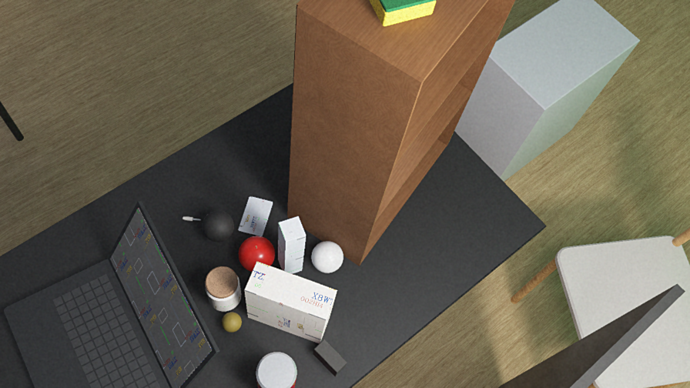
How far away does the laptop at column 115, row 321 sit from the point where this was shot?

130cm.

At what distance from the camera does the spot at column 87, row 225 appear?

140cm.

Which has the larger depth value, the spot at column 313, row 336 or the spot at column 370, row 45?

The spot at column 313, row 336.

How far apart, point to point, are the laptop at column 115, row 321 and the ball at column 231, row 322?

23cm.

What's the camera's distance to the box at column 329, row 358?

128cm.

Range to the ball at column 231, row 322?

130cm.

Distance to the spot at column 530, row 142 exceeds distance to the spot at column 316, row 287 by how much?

116cm.

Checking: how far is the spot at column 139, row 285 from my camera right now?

128cm.

